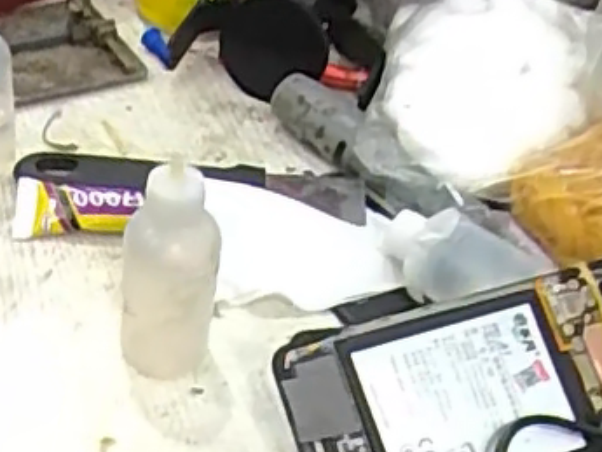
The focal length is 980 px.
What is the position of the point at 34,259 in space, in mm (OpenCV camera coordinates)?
(-114, 14, 412)

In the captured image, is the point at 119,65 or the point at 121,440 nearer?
the point at 121,440

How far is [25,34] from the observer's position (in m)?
0.544

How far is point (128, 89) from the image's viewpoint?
51.5 cm

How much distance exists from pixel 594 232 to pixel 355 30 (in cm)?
19.8

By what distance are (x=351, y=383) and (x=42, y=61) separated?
0.941 ft

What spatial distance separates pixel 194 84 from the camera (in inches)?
20.86

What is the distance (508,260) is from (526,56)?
0.106 m

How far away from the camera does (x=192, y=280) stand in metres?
0.336

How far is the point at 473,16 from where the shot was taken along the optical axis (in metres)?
0.489

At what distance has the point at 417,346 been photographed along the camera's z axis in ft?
1.145

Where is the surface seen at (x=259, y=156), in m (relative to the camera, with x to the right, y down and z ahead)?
(-0.021, -0.035, 0.492)

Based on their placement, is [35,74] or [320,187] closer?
[320,187]

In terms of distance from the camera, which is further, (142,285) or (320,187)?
(320,187)

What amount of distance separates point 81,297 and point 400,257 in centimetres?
13.4

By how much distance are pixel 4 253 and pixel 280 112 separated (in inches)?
6.39

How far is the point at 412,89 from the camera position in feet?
1.528

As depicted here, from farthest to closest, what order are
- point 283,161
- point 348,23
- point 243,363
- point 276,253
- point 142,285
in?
point 348,23 → point 283,161 → point 276,253 → point 243,363 → point 142,285

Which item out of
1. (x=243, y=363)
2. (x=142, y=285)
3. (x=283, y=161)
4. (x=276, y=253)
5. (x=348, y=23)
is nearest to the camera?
(x=142, y=285)

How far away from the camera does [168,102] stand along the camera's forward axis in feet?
1.699

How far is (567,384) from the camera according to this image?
0.358 metres

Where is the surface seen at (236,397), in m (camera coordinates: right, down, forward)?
(-0.025, 0.065, 0.372)
